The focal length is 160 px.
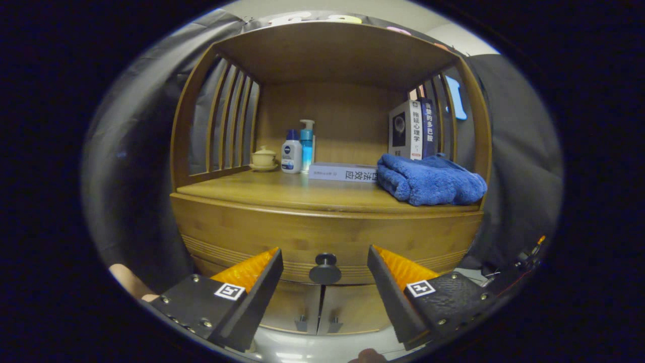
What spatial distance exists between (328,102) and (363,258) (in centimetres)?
54.6

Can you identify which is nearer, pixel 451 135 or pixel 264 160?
pixel 451 135

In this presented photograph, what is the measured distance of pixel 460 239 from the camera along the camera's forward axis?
0.199 metres

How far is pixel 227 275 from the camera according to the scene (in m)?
0.083

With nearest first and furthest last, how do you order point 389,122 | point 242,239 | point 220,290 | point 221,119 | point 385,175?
point 220,290 → point 242,239 → point 385,175 → point 221,119 → point 389,122

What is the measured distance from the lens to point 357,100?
1.647 feet

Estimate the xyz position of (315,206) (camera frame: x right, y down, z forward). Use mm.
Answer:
(-15, 26, 197)

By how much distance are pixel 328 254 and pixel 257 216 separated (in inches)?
4.02

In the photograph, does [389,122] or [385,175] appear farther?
[389,122]

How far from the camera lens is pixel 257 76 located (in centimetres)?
39.3

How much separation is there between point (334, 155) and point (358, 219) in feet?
1.309

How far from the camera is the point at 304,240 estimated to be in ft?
0.625

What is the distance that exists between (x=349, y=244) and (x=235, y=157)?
395mm

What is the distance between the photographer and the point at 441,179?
0.620 feet

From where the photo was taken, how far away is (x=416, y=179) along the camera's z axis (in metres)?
0.196

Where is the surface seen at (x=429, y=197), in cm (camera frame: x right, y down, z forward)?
(13.7, 1.5, 19.2)

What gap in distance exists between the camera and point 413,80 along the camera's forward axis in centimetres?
36.2

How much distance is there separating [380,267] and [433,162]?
298 millimetres

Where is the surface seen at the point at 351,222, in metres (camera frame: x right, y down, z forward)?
(0.028, 0.045, 0.186)

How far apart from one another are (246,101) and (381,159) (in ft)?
1.431

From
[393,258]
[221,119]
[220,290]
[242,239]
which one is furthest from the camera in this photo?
[221,119]

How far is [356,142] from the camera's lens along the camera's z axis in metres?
0.537

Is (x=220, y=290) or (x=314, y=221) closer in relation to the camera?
(x=220, y=290)
